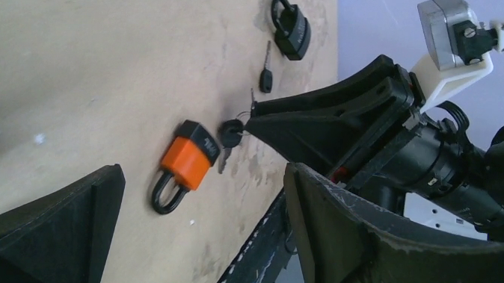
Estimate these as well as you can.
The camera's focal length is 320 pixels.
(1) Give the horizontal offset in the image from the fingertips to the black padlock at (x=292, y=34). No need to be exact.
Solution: I'd say 9 cm to the right.
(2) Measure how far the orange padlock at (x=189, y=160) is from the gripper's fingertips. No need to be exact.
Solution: Approximately 10 cm.
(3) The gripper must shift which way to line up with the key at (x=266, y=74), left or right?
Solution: Confirmed: right.
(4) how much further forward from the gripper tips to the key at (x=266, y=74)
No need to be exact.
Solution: 21 cm forward.
